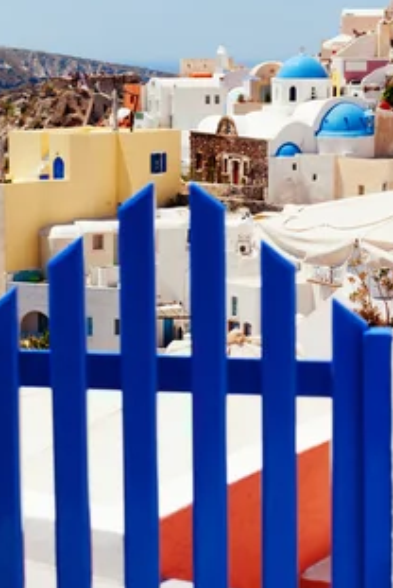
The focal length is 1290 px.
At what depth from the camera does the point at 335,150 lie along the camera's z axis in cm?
4012

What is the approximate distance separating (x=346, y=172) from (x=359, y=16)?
3480cm

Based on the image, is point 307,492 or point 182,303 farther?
point 182,303

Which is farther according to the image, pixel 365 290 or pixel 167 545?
pixel 365 290

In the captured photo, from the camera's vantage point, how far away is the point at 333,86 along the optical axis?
52.6m

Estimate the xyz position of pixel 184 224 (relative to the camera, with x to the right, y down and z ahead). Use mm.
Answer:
(-275, -1566, 28959)

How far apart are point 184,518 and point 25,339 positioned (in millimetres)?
21787

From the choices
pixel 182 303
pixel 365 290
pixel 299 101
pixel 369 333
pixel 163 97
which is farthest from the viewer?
pixel 163 97

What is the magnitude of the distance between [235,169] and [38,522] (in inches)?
1500

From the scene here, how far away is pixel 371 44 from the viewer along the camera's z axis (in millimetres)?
60602

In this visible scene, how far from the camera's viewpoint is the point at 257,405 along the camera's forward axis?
7.66m

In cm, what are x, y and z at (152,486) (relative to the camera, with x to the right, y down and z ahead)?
(-12, 50, 340)

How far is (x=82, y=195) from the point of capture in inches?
1448

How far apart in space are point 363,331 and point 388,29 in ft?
190

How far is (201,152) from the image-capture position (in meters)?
44.7

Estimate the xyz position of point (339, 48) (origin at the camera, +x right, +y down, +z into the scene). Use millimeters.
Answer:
(7173, -12353, 64785)

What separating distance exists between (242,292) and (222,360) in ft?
67.7

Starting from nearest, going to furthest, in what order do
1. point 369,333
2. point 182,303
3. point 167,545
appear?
point 369,333
point 167,545
point 182,303

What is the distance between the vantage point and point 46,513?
4886 mm

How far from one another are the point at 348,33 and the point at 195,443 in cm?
7049

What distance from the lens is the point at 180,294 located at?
87.4 feet

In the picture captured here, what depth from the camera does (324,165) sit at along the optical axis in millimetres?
39042

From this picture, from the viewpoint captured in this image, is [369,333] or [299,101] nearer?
[369,333]
